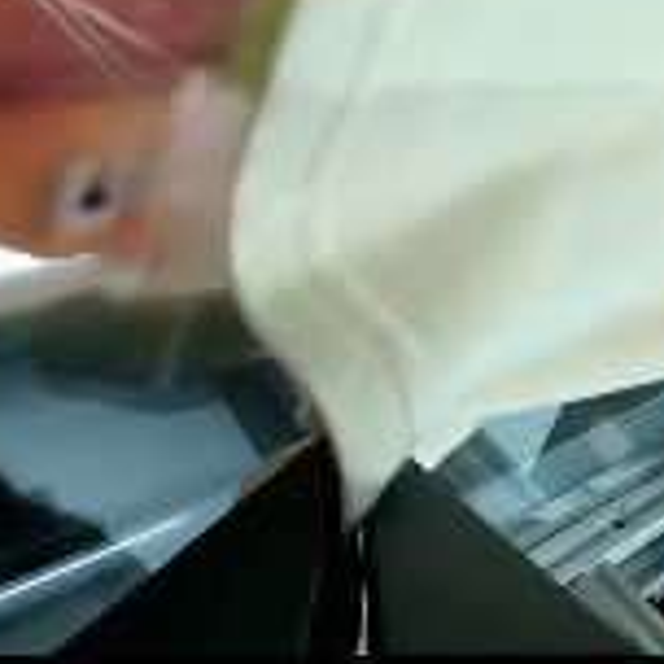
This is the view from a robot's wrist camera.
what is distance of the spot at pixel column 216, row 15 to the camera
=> ~0.171 m
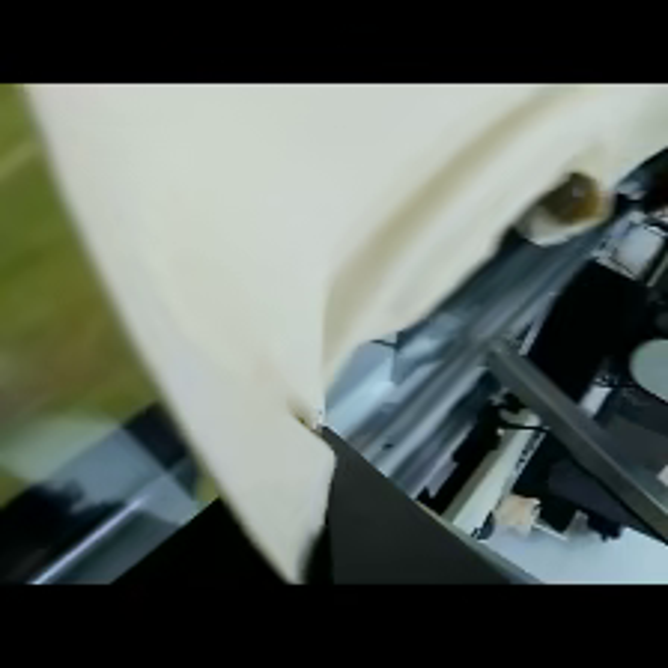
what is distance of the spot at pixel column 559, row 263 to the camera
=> ~0.644 m
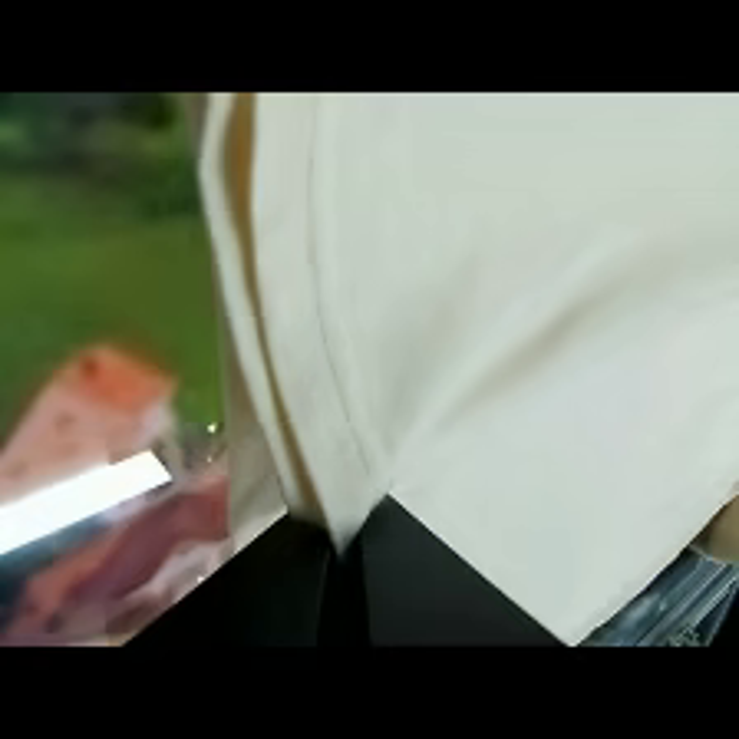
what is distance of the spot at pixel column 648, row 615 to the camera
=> ~0.589 m
